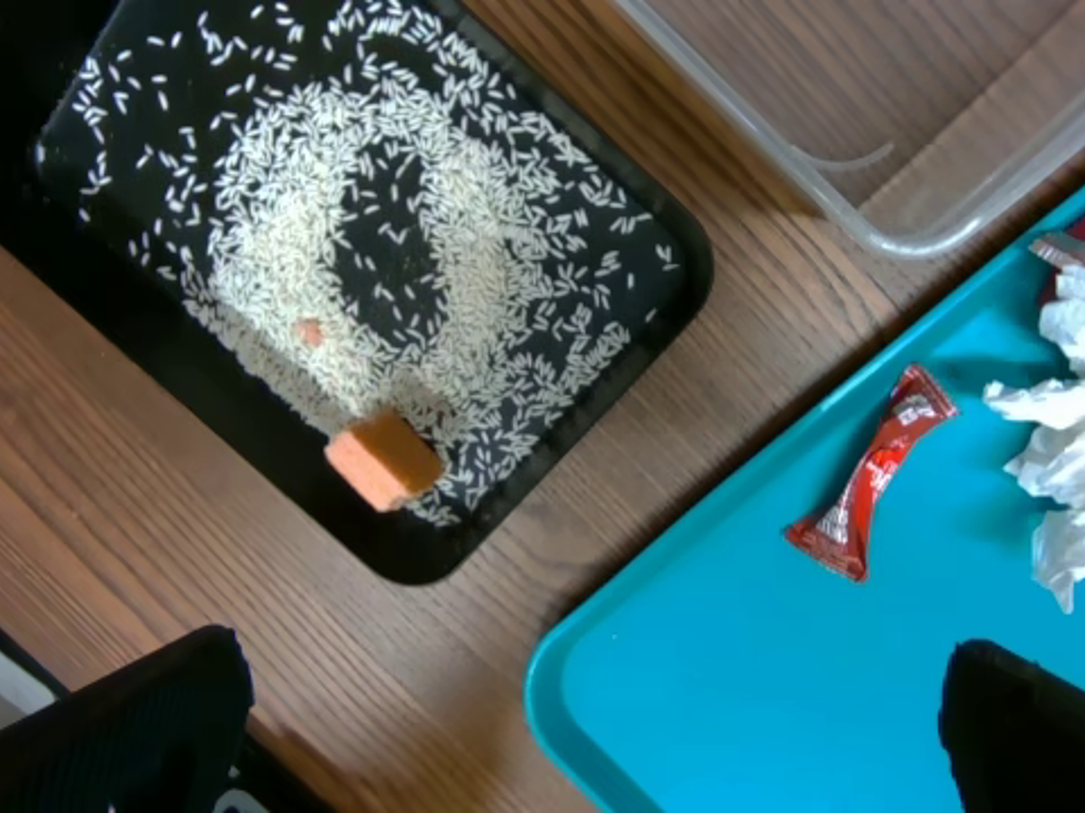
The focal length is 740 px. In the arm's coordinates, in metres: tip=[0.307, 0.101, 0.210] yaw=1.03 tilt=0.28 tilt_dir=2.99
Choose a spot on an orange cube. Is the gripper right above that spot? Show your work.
Orange cube: pixel (380, 455)
Going straight down, the gripper lands at: (650, 386)
Offset right in the image ≈ -0.104 m
Offset up in the image ≈ -0.025 m
Image right, in the arm's axes = (cos(yaw), sin(yaw)) = (cos(1.03), sin(1.03)) = (0.515, 0.857)
Image up, in the arm's axes = (-sin(yaw), cos(yaw)) = (-0.857, 0.515)
Move = offset right * image right + offset up * image up = -0.104 * (0.515, 0.857) + (-0.025) * (-0.857, 0.515) = (-0.032, -0.102) m
New position = tip + move = (0.307, 0.101) + (-0.032, -0.102) = (0.275, -0.001) m
Length of the move = sqrt((-0.032)^2 + (-0.102)^2) = 0.107 m
Lined up (within 0.02 m)? 0.107 >= 0.02, so no
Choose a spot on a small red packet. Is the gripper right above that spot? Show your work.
Small red packet: pixel (832, 534)
Going straight down, the gripper lands at: (650, 386)
Offset right in the image ≈ 0.074 m
Offset up in the image ≈ -0.053 m
Image right, in the arm's axes = (cos(yaw), sin(yaw)) = (cos(1.03), sin(1.03)) = (0.515, 0.857)
Image up, in the arm's axes = (-sin(yaw), cos(yaw)) = (-0.857, 0.515)
Move = offset right * image right + offset up * image up = 0.074 * (0.515, 0.857) + (-0.053) * (-0.857, 0.515) = (0.084, 0.036) m
New position = tip + move = (0.307, 0.101) + (0.084, 0.036) = (0.391, 0.137) m
Length of the move = sqrt(0.084^2 + 0.036^2) = 0.091 m
Lined up (within 0.02 m)? 0.091 >= 0.02, so no
